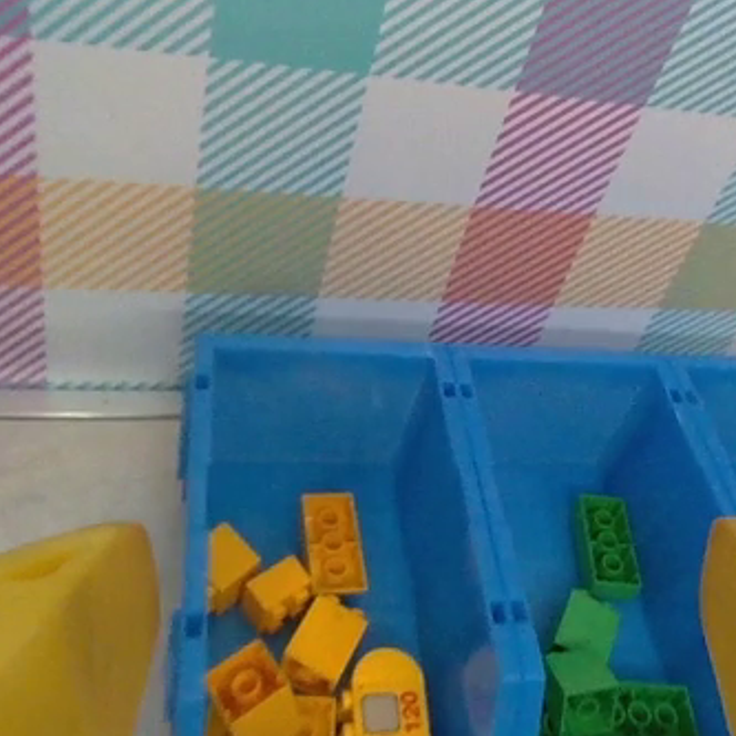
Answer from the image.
Input: Based on the photo, is the yellow lego at (328,513) too wide to grip with fingers that open to 6.1 centimetres?
Output: No
Input: Is the orange lego at (272,595) too wide to fit between the fingers when they open to 8.7 centimetres?
Output: No
Input: How do I get the orange lego at (272,595) to the location of the yellow lego at (328,513)? Answer in camera directions: left/right, up/down, forward/back.
Output: Right 2 centimetres, up 3 centimetres and forward 6 centimetres
